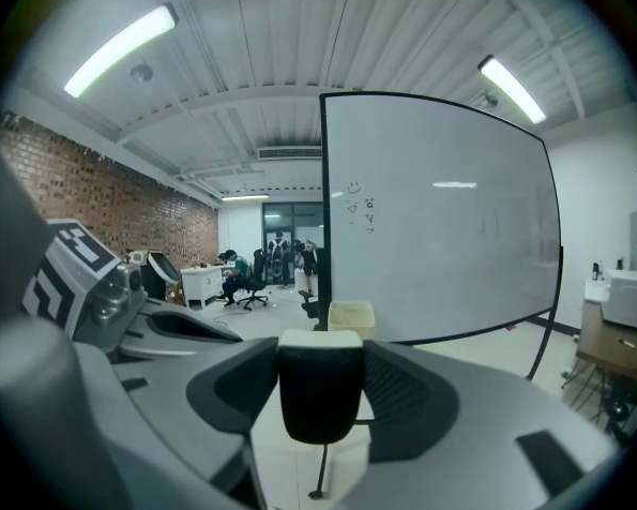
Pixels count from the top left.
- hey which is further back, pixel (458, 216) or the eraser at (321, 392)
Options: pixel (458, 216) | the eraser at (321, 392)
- pixel (458, 216)
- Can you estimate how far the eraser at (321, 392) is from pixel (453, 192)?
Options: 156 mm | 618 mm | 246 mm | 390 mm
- 618 mm
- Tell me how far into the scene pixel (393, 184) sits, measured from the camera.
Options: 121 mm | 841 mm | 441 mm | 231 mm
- 441 mm
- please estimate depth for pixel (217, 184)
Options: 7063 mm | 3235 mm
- 3235 mm
